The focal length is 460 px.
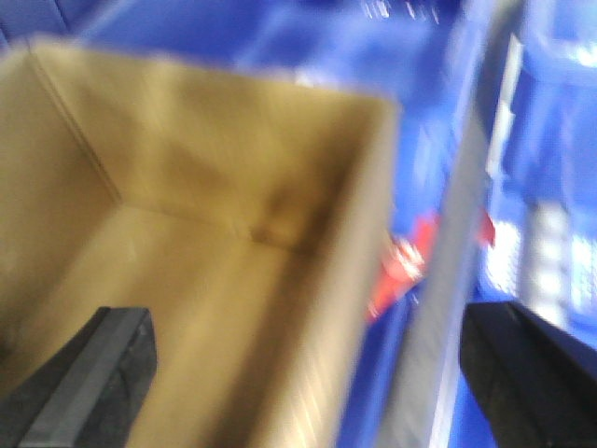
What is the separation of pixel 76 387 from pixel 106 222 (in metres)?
0.45

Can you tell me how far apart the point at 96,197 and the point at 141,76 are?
0.559ft

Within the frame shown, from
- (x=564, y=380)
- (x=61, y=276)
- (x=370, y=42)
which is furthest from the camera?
(x=370, y=42)

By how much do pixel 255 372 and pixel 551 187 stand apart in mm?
332

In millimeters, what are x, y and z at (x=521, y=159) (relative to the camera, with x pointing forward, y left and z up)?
(468, -226, 49)

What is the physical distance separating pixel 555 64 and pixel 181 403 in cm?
41.1

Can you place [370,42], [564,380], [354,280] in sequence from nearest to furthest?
[564,380] < [354,280] < [370,42]

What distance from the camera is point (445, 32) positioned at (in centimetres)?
70.8

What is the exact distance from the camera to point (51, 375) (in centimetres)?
8.6

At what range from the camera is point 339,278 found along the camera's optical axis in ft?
0.74

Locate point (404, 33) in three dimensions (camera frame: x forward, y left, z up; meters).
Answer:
(0.721, -0.166, 0.272)

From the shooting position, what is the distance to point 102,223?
0.49 meters

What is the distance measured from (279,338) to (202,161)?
0.18 m

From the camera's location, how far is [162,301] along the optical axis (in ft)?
1.45

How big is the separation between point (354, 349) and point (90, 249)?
1.098 ft

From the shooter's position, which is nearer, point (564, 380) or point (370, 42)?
point (564, 380)

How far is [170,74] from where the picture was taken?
0.36 m

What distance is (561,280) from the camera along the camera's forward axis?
0.42m

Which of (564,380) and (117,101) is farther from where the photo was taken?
(117,101)

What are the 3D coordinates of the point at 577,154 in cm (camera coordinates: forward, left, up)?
(41.0, -24.7, 4.7)

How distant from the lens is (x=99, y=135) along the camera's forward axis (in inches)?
17.33

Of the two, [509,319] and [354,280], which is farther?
[354,280]

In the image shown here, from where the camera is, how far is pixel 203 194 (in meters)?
0.46
